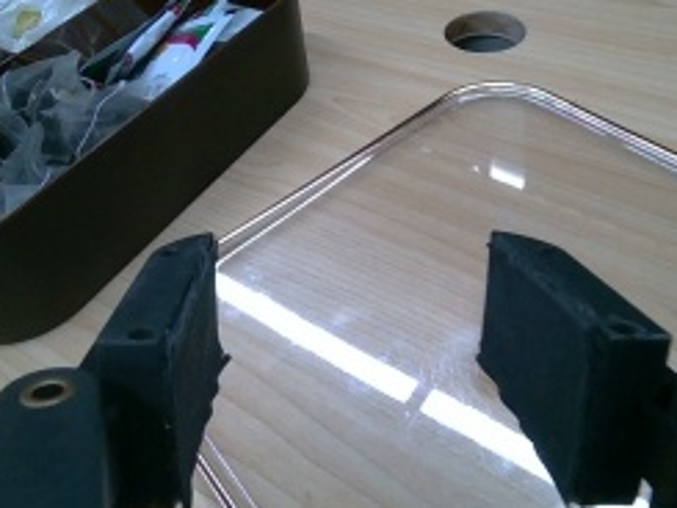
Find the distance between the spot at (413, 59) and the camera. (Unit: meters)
0.369 meters
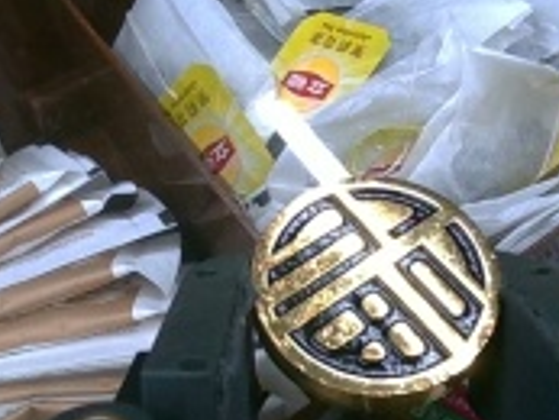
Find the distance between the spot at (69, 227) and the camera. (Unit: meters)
0.151 meters
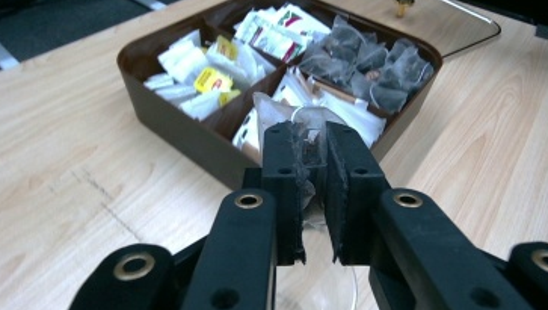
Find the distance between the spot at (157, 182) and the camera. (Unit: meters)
0.293 meters
